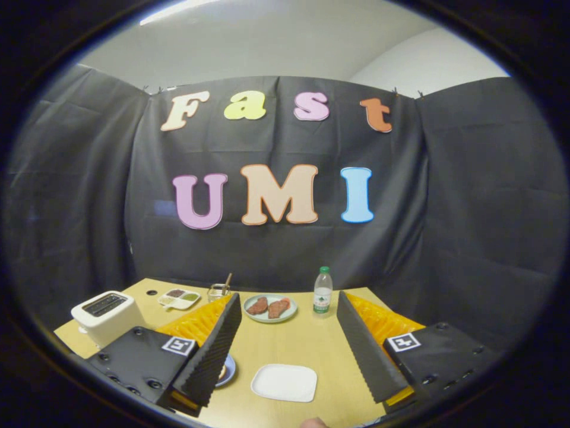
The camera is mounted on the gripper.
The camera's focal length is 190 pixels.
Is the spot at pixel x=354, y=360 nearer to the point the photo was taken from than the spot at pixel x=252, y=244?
Yes.

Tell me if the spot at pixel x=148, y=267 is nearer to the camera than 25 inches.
No.

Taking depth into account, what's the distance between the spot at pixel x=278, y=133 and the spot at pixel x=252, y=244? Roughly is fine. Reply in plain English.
I'd say 25 inches.

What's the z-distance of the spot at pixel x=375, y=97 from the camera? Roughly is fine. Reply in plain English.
Maybe 34 inches.

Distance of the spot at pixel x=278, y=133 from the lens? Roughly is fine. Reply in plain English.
It's about 35 inches away.

